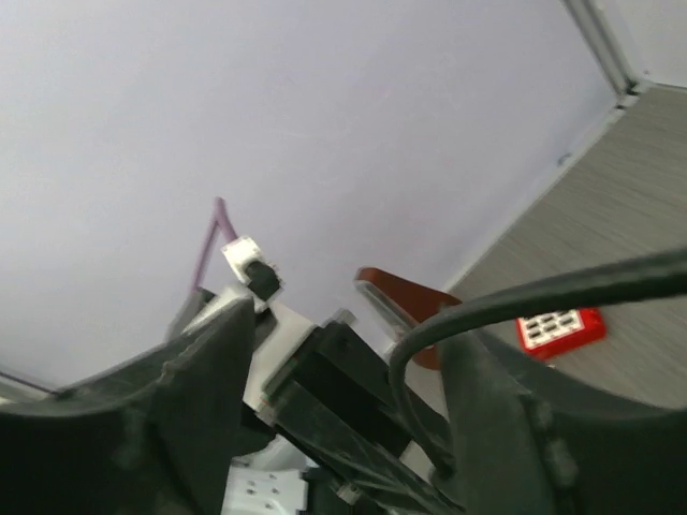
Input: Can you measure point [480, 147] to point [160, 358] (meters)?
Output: Roughly 0.767 m.
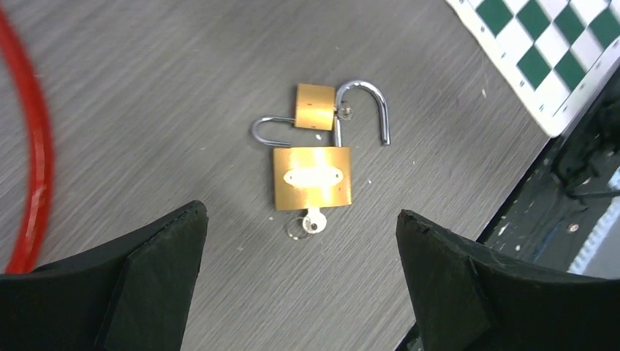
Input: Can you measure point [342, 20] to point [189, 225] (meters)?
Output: Roughly 0.239 m.
